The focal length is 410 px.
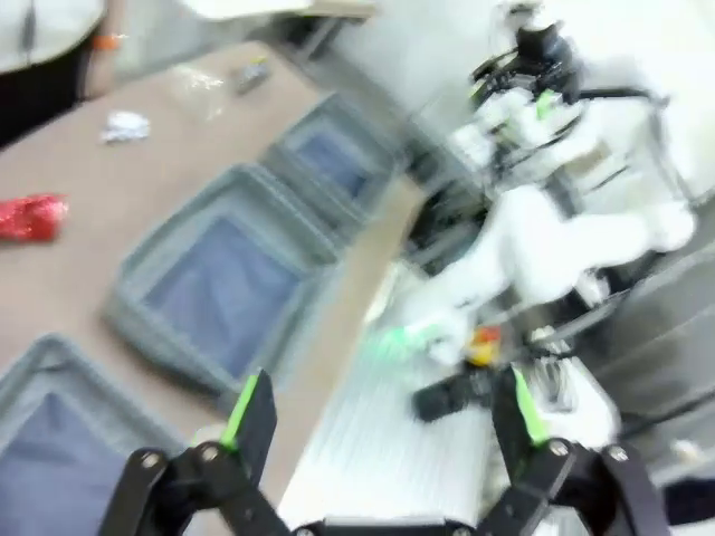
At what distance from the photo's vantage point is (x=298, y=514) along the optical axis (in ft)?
1.874

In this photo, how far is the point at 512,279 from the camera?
0.780 m

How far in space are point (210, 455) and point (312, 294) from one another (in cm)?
48.9

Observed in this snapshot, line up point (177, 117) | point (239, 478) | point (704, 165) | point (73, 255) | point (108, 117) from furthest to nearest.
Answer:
1. point (704, 165)
2. point (177, 117)
3. point (108, 117)
4. point (73, 255)
5. point (239, 478)

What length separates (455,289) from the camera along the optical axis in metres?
0.848

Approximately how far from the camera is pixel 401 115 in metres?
3.535

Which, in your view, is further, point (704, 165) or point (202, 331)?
point (704, 165)

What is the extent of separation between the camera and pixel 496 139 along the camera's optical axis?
1.865 meters

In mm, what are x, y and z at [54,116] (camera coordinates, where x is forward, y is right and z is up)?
(532, -548, 281)

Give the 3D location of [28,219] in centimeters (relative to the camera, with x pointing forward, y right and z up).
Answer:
(35.3, -38.7, 6.4)

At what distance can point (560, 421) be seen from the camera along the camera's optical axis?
97.0cm

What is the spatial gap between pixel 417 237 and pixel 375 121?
1479 millimetres

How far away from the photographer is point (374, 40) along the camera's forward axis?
10.496 feet

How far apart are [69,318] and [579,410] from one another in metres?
1.274

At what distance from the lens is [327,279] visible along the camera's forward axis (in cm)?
56.4

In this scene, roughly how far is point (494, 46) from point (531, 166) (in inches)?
54.41

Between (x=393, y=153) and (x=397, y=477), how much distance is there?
0.681 metres

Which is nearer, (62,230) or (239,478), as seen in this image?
(239,478)

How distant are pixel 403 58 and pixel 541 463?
3.697 m

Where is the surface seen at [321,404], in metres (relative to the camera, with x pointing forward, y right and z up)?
(0.542, -0.057, -0.181)

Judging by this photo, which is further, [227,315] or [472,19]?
[472,19]

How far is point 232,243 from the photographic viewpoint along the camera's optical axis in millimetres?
568

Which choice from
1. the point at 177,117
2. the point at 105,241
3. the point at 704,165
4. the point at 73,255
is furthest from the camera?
the point at 704,165
